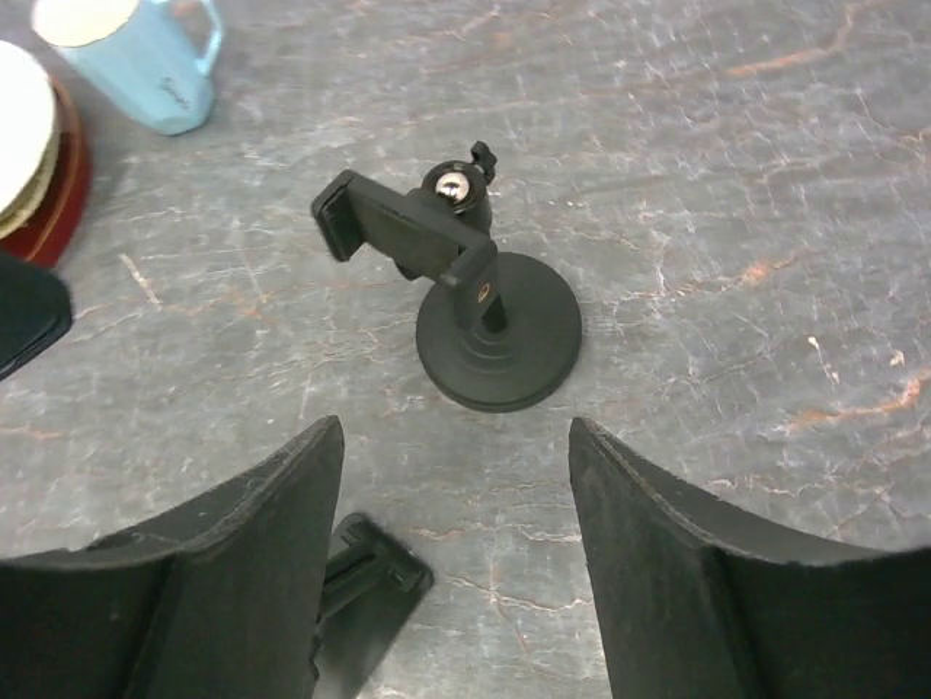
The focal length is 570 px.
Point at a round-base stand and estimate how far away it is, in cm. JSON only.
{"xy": [492, 372], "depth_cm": 36.9}
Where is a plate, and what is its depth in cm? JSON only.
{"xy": [26, 115], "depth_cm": 45.6}
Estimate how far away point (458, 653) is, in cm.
33.4
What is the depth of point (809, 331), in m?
0.360
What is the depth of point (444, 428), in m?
0.377
